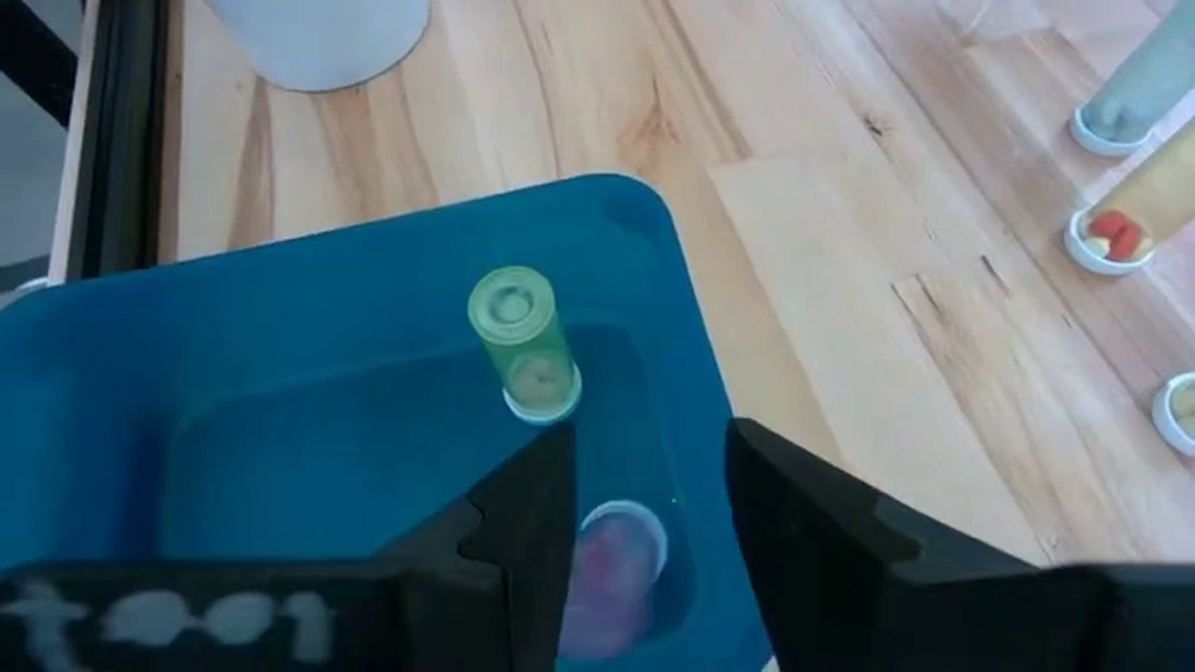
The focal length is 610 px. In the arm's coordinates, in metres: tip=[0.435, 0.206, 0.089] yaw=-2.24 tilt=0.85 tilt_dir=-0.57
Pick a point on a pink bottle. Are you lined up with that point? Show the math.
Pink bottle: pixel (620, 557)
Spot straight below the gripper: (668, 537)
Error right in the picture: about -0.015 m
Error up in the picture: about -0.005 m
Picture right, in the arm's axes = (cos(yaw), sin(yaw)) = (cos(-2.24), sin(-2.24)) = (-0.620, -0.784)
Picture up, in the arm's axes = (-sin(yaw), cos(yaw)) = (0.784, -0.620)
Move = error right * picture right + error up * picture up = -0.015 * (-0.620, -0.784) + (-0.005) * (0.784, -0.620) = (0.005, 0.015) m
Goal = tip + move = (0.435, 0.206) + (0.005, 0.015) = (0.440, 0.221) m
Length of the move = sqrt(0.005^2 + 0.015^2) = 0.016 m
Lined up (within 0.02 m)? 0.016 < 0.02, so yes
